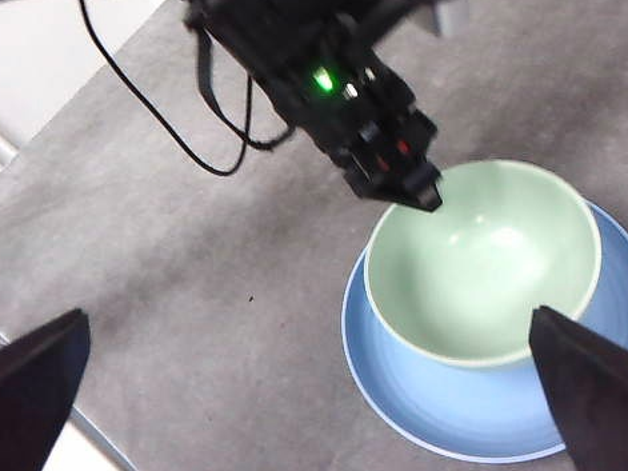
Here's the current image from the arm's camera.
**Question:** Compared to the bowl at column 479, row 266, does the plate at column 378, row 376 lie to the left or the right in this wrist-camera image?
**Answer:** left

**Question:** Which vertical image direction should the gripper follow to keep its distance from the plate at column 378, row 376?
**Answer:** up

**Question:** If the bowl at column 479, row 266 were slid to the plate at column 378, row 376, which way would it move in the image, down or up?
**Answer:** down

